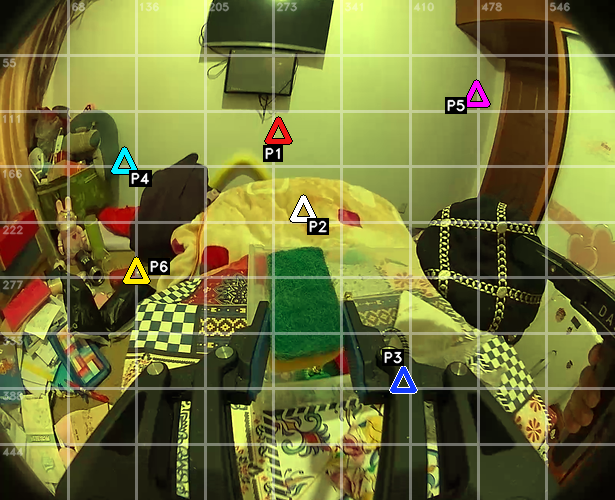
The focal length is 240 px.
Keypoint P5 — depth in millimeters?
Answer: The camera is 1346 mm from keypoint P5.
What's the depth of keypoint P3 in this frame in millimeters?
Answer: The camera is 62 mm from keypoint P3.
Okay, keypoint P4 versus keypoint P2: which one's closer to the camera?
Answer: Pretty sure it's keypoint P2.
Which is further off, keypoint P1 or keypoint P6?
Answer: Keypoint P1 is farther.
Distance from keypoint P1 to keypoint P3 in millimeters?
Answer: Close to 1519 mm.
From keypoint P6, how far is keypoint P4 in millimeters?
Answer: It comes to 1122 mm.
